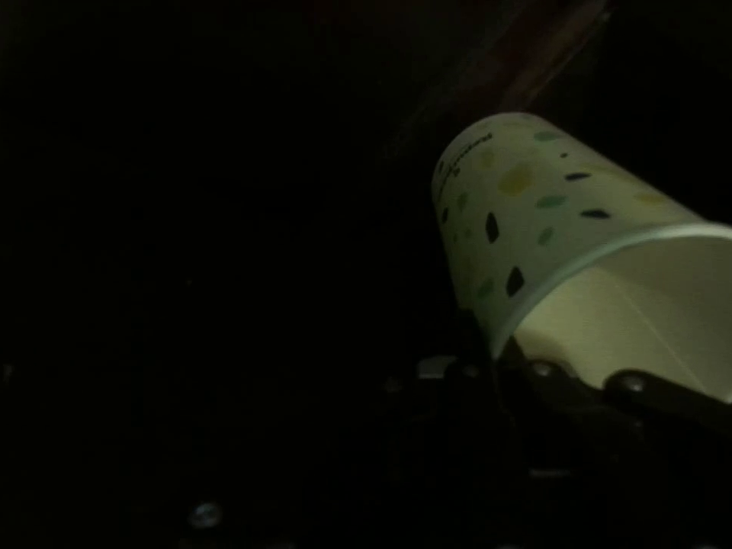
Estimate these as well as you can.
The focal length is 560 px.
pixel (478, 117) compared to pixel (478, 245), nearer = Pixel (478, 245)
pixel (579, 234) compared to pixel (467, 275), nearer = Pixel (579, 234)
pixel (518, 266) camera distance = 14.1 centimetres
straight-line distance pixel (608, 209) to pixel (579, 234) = 1.1 centimetres
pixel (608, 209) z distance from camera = 13.5 centimetres
